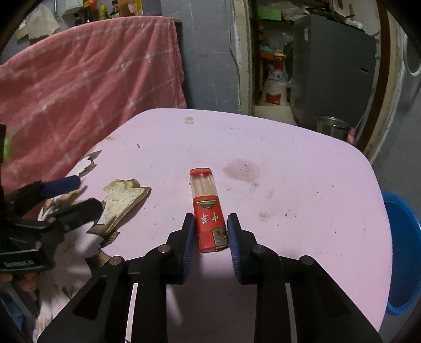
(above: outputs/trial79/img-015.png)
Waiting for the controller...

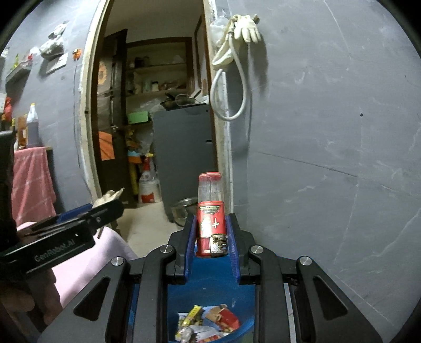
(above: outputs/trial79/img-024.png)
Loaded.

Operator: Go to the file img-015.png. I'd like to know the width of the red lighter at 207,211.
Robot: 2.2 centimetres
